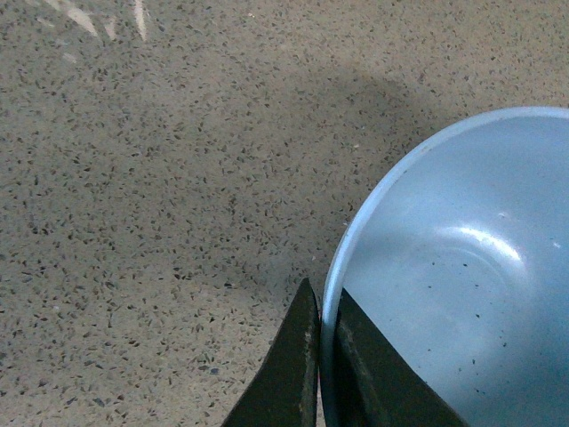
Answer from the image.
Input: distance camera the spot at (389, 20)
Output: That's 0.204 meters.
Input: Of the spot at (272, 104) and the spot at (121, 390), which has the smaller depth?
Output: The spot at (121, 390) is in front.
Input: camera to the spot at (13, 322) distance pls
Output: Close to 0.141 meters.
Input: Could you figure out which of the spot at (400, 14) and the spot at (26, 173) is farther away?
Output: The more distant is the spot at (400, 14).
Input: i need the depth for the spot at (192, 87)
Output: About 0.173 meters.
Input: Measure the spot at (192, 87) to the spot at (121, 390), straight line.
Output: About 0.139 meters apart.
